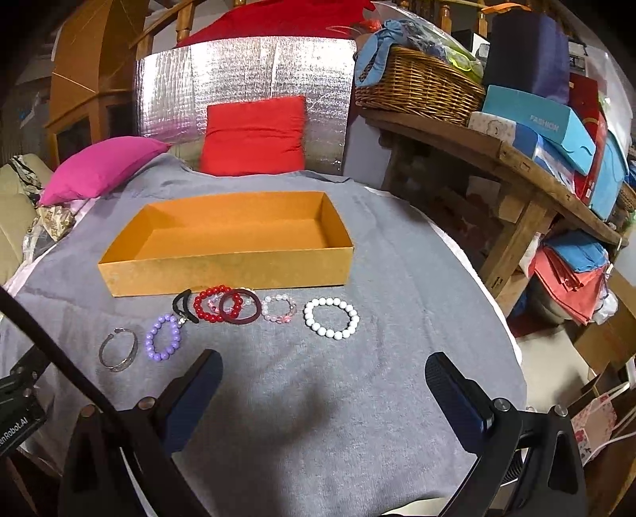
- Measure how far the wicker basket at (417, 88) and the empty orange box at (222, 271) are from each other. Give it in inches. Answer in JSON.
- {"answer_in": 27.5}
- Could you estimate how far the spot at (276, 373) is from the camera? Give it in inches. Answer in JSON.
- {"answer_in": 9.0}
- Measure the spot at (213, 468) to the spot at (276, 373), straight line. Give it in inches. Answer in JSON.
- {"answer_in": 4.5}
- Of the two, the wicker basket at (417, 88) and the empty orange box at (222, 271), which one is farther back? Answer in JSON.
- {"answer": "wicker basket"}
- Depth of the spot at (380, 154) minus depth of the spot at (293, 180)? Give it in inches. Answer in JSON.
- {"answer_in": 13.8}
